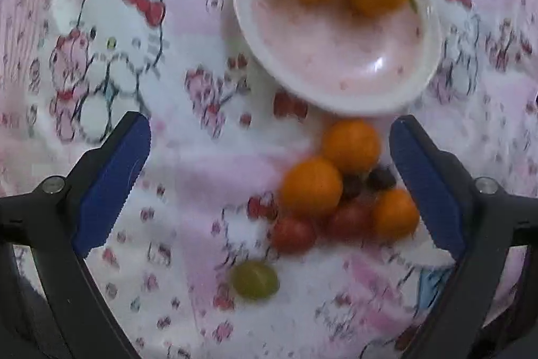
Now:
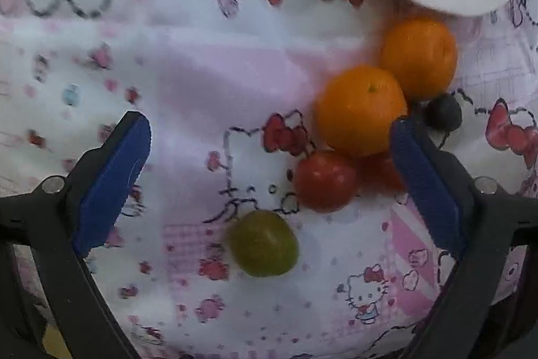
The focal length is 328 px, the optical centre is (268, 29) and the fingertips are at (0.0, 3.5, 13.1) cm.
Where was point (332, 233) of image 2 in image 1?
[305, 271]
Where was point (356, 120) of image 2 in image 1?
[305, 193]
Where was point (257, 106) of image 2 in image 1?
[242, 190]
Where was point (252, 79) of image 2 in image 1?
[237, 174]
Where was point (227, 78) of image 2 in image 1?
[220, 175]
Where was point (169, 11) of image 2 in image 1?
[179, 138]
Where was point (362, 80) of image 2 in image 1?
[306, 168]
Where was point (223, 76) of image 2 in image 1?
[217, 174]
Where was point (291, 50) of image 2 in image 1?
[261, 153]
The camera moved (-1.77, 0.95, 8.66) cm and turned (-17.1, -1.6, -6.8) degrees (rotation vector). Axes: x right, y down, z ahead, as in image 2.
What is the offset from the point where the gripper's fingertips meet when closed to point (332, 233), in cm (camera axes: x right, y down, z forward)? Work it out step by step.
Same point in image 1: (305, 271)
Lens distortion: too large to triangulate
Depth by eye ≈ 14.1 cm
Right of the camera ≈ 3.2 cm
Down from the camera ≈ 10.4 cm
From the fingertips = (right, down, depth) − fingertips = (3.2, 10.4, 14.1) − (0.0, 3.5, 13.1) = (3.2, 6.9, 1.0) cm
Would the fingertips close on that exact spot? no
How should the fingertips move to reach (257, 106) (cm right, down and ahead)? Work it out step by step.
Same point in image 1: (242, 190)
Lens distortion: too large to triangulate
Depth by eye ≈ 14.6 cm
Right of the camera = (x − centre x) × depth ÷ focal length = (257 − 268) × 14.6 ÷ 328 = -0.5 cm
Down from the camera = (y − centre y) × depth ÷ focal length = (106 − 29) × 14.6 ÷ 328 = 3.4 cm
From the fingertips = (right, down, depth) − fingertips = (-0.5, 3.4, 14.6) − (0.0, 3.5, 13.1) = (-0.5, -0.1, 1.5) cm
Would the fingertips close on that exact spot? maybe
